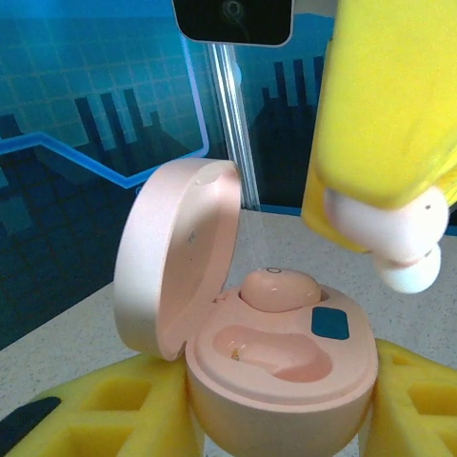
Operator: Taking error as where the robot ended minus where it should be, in image x increasing rightward: if it should be at the lid but ended at the pale earbud at column 270, row 289, is the error negative or positive?
Robot: positive
Operator: If motion from the lid's position to the pale earbud at column 270, row 289's position continued one more equal step, would it end up to the left or right of the pale earbud at column 270, row 289?
Robot: right
